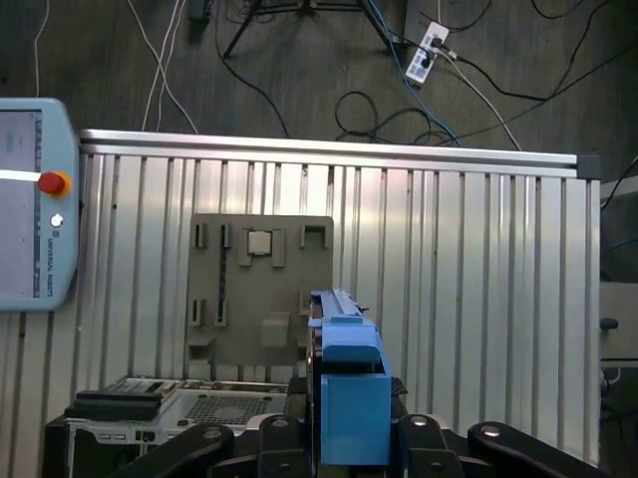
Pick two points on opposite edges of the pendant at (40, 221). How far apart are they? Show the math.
True size ≈ 29.6 cm
Edges: (40, 98), (40, 311)
Apparent size = 311 - 98 = 213 px
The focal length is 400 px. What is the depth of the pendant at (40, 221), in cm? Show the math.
Distance = focal length * true size / apparent size = 400 * 29.6 / 213 = 55.6 cm
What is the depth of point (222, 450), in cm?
10.3
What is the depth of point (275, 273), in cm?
57.2
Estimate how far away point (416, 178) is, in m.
0.599
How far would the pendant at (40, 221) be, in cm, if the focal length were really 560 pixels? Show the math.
Distance = focal length * true size / apparent size = 560 * 29.6 / 213 = 77.8 cm
